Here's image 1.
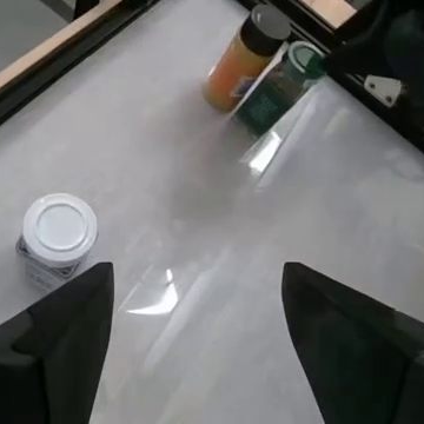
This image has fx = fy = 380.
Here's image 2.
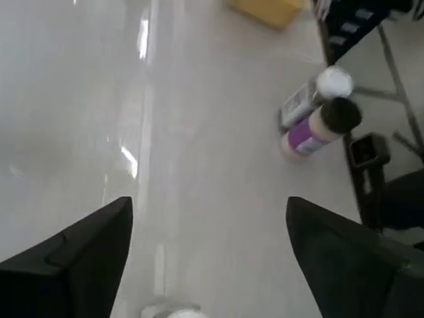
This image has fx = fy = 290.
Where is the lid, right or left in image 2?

right

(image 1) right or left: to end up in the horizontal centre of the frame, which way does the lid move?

right

